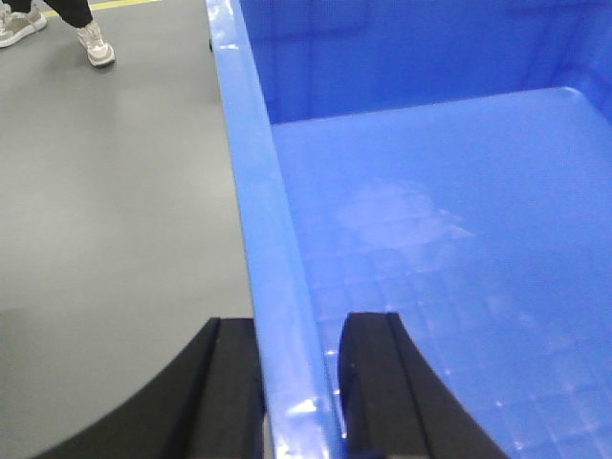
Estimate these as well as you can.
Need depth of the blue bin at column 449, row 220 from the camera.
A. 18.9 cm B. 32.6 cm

B

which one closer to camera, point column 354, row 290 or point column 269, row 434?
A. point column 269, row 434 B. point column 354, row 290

A

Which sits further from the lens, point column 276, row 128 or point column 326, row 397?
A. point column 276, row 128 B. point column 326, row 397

A

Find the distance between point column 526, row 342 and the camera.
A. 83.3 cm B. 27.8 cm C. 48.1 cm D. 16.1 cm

B

